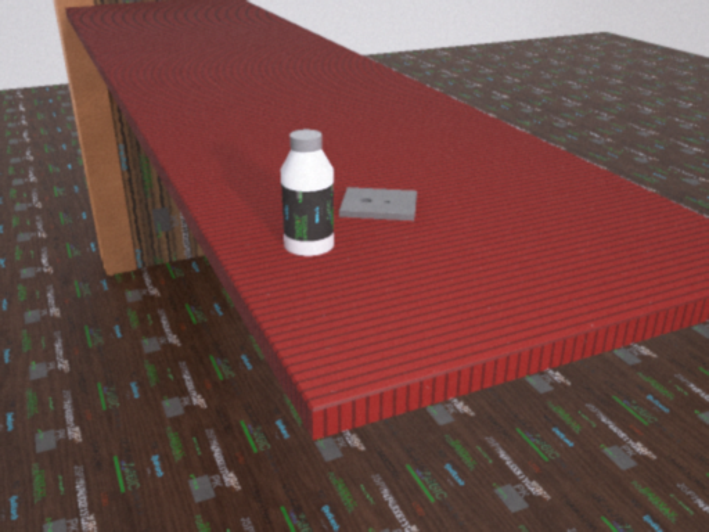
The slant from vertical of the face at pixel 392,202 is 89 deg.
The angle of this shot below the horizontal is 28 deg.
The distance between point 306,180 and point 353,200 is 147 millimetres.
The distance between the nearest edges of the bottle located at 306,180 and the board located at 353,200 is 48 millimetres.
